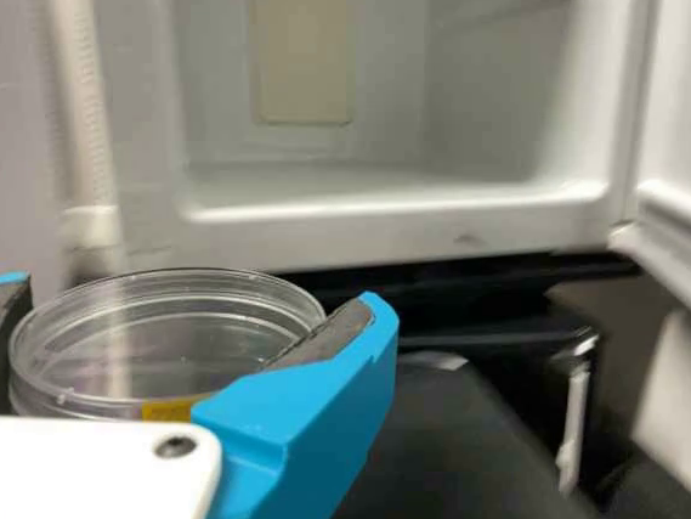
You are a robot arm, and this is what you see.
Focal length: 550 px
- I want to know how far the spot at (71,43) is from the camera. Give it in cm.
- 26.2 centimeters
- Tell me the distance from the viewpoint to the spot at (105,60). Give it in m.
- 0.260 meters
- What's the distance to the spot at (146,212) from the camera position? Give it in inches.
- 11.2 inches
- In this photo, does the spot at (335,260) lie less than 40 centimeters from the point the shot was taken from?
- yes
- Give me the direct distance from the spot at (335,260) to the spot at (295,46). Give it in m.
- 0.319 meters
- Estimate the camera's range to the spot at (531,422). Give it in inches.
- 12.8 inches
